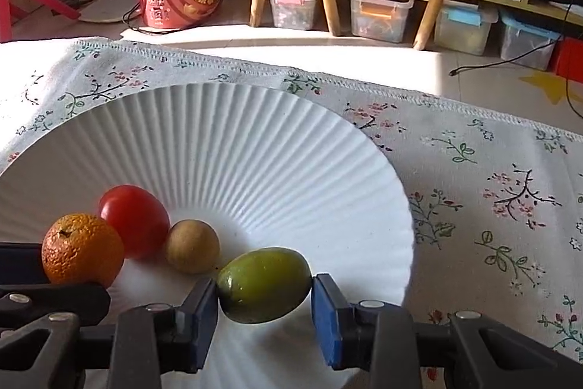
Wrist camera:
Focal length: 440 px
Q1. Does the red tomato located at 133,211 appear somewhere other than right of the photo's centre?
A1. Yes

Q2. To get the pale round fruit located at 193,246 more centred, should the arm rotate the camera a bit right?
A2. No

